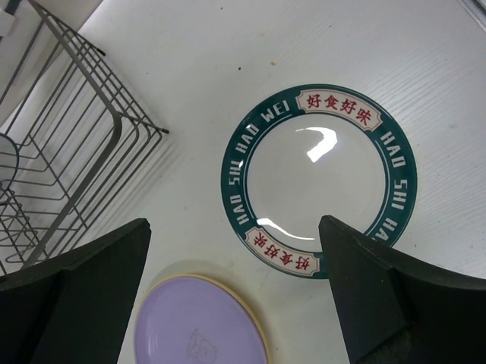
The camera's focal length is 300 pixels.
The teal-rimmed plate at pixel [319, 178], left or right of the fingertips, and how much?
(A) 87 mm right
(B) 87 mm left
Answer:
A
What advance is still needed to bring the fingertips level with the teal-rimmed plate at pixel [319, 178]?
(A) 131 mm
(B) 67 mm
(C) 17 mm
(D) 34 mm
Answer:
A
